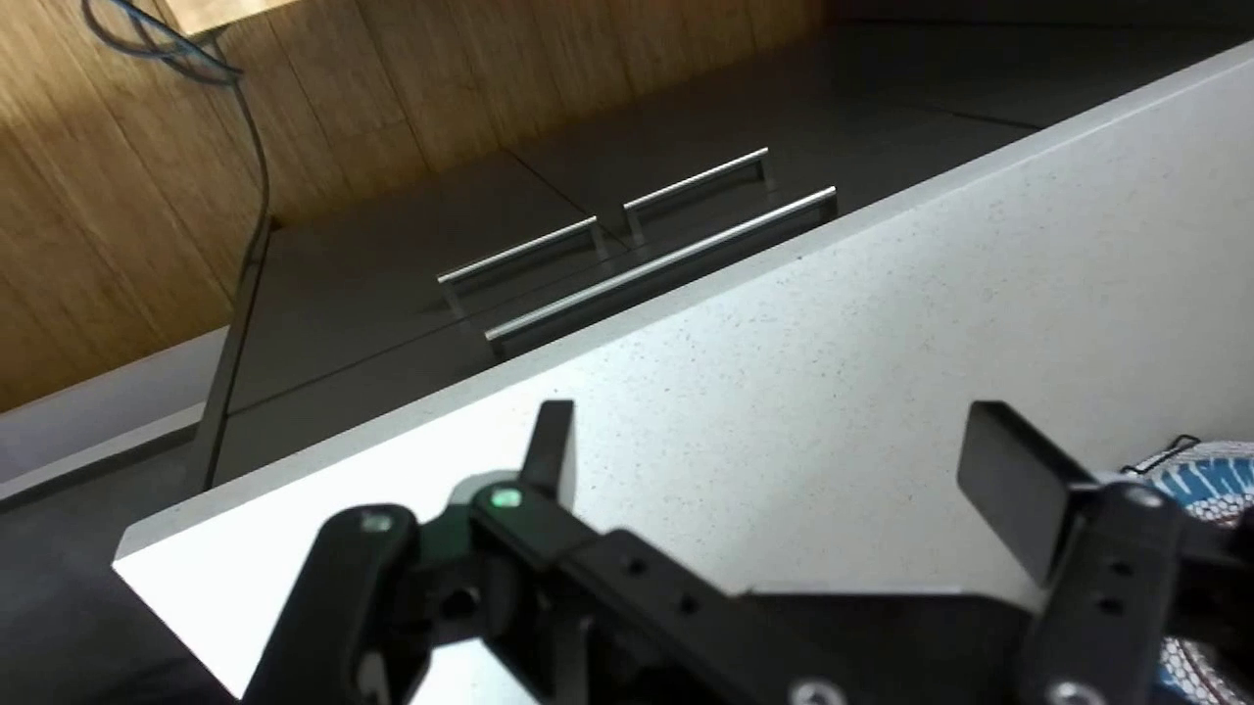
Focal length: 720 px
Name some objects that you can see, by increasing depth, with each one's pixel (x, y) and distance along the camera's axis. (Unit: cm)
1. dark kitchen cabinet: [273, 429], 58.9 cm
2. dark kitchen cabinet: [522, 325], 59.5 cm
3. dark kitchen cabinet: [1039, 76], 78.7 cm
4. dark kitchen cabinet: [332, 295], 83.8 cm
5. blue patterned pot holder: [1213, 482], 86.4 cm
6. dark kitchen cabinet: [604, 164], 99.4 cm

